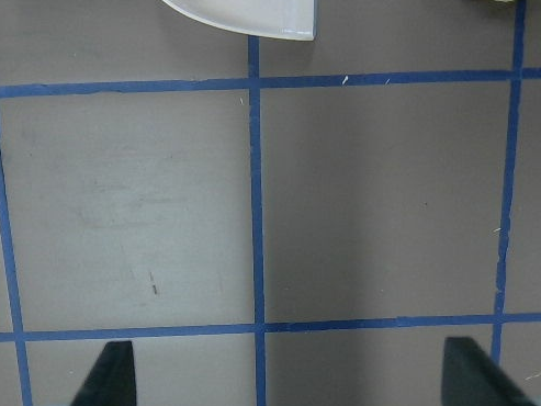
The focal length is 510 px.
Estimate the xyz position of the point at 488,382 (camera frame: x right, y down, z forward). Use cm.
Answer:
(4.9, 4.0, 11.6)

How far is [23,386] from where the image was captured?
1.667 feet

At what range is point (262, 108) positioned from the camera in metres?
0.471

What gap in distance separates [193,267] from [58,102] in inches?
7.72

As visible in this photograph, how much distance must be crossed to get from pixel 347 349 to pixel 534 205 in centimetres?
22.8

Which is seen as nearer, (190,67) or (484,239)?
(190,67)

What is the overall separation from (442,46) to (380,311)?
255 millimetres

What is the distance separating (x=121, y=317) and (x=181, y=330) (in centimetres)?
6.1

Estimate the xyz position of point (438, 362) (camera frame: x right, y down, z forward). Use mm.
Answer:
(171, 163, 524)

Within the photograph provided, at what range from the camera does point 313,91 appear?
471mm

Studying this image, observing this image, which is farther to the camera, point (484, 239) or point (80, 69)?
point (484, 239)

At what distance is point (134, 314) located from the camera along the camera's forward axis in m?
0.500

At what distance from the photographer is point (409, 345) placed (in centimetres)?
51.9

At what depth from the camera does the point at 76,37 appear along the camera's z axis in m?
0.452

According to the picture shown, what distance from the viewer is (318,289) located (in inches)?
19.84

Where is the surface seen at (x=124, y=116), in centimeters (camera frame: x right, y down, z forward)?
(-13.3, -7.9, 46.6)

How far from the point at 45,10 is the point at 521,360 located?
567 millimetres

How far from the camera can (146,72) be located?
1.511ft

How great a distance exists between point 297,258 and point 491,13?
0.920 feet

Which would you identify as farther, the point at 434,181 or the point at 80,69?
the point at 434,181

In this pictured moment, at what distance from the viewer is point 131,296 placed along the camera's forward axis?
0.496 metres
